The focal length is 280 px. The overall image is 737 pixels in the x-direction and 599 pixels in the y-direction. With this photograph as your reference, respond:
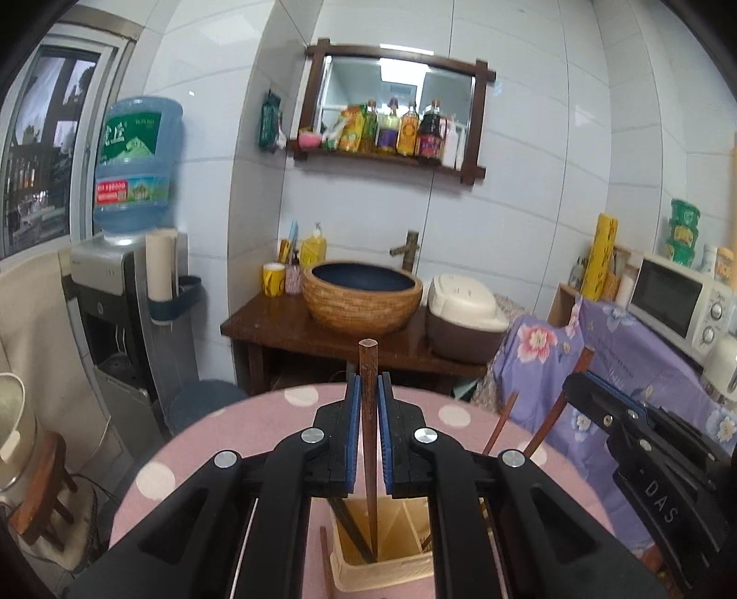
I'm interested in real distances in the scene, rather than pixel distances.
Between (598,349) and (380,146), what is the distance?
108.0cm

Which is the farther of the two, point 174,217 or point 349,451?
point 174,217

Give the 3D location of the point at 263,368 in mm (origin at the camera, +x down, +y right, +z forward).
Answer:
(185, -328, 823)

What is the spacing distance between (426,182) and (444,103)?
0.361 meters

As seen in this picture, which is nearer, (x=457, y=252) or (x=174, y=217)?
(x=174, y=217)

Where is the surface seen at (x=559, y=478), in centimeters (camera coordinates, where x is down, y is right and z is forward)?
(31.8, 35.7, 36.7)

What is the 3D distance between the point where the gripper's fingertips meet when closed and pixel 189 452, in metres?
0.410

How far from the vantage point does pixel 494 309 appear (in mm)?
687

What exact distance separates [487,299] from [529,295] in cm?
60.2

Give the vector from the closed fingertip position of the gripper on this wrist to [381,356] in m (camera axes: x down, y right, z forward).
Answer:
(0.090, 0.032, 0.614)

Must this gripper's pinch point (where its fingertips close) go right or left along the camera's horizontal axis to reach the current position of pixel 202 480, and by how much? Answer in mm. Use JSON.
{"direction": "left", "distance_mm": 43}

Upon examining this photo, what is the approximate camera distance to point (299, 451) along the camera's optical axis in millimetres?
70

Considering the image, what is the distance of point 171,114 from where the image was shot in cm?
48.4

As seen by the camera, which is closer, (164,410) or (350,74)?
(164,410)

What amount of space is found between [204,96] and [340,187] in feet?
2.070

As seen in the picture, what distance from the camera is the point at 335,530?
173 millimetres

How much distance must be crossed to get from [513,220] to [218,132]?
112.1 cm

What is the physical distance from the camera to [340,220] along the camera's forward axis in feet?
3.539

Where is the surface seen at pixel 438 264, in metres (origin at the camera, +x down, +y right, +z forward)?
(-0.184, 0.281, 1.121)

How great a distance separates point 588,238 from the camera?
3.312ft

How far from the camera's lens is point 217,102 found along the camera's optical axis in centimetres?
56.8

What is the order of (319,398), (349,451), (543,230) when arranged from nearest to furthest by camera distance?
1. (349,451)
2. (319,398)
3. (543,230)

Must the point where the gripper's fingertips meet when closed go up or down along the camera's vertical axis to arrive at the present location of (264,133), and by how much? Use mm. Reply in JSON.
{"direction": "up", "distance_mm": 576}

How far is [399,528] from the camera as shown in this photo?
0.697 ft

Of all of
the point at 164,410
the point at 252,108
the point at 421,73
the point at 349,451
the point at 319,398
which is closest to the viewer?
the point at 349,451

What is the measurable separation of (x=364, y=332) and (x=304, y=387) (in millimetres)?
277

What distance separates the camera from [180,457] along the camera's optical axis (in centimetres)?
32.8
